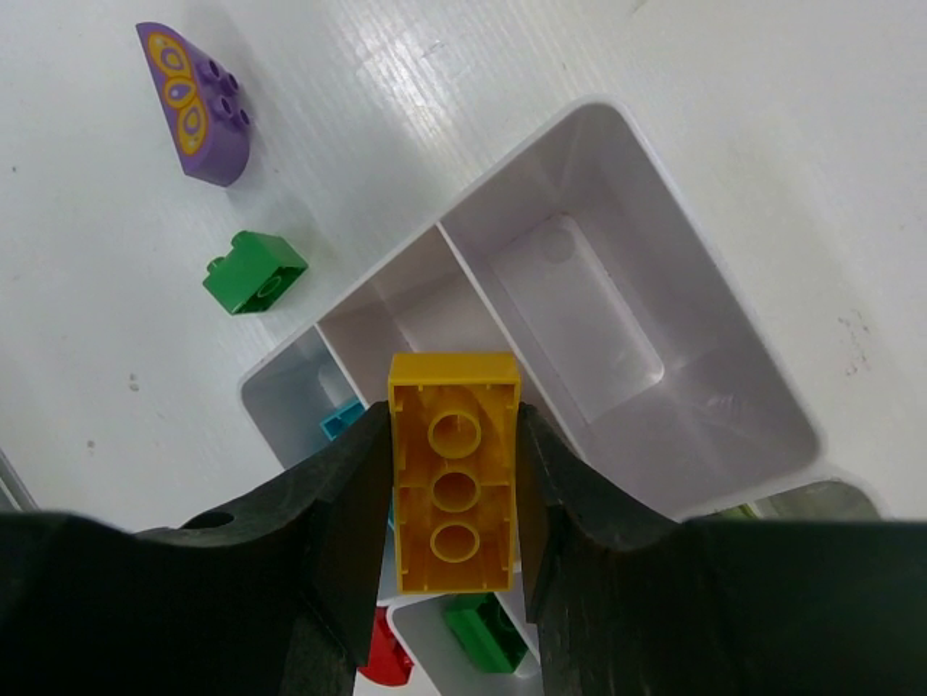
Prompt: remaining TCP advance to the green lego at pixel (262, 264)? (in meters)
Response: 0.094 meters.

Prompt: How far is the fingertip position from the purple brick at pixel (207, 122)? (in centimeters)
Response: 17.2 centimeters.

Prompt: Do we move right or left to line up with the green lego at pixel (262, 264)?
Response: Left.

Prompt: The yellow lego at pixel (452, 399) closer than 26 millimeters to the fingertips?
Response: Yes.

